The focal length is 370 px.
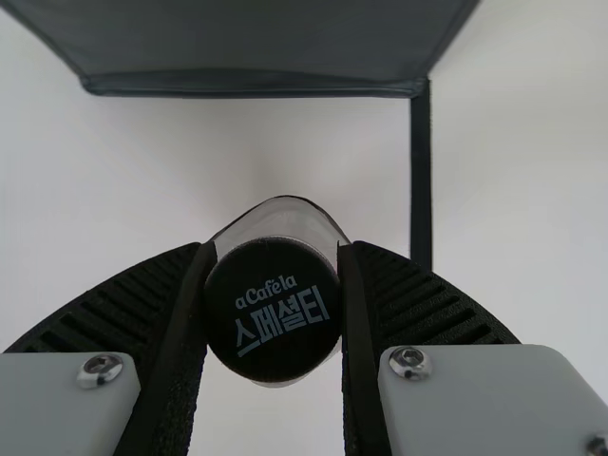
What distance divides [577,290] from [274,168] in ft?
0.909

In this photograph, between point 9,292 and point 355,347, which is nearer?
point 355,347

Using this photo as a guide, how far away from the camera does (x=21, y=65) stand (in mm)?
327

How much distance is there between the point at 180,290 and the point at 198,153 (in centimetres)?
24.9

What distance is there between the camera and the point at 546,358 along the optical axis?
0.208 feet

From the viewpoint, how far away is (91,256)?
0.308 m

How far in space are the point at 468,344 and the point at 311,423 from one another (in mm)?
260

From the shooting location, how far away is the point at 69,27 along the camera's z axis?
0.241 m

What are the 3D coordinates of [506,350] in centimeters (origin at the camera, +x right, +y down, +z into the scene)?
(3.6, 2.2, 6.6)

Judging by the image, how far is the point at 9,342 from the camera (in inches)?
11.83

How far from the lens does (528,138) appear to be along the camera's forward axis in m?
0.327

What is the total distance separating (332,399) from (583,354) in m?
0.212

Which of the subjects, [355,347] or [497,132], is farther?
[497,132]

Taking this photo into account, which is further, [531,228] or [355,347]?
[531,228]

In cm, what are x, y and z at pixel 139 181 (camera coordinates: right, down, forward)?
(-14.1, -3.9, 31.6)

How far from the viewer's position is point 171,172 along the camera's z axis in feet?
1.042

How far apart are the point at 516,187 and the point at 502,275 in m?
0.077

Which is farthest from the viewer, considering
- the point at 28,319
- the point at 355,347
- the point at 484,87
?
the point at 484,87

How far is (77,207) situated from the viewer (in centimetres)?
31.3

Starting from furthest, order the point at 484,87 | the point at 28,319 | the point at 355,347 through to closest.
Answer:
the point at 484,87, the point at 28,319, the point at 355,347

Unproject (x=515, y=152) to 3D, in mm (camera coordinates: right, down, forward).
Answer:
(185, -66, 325)

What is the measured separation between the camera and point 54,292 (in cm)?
30.5
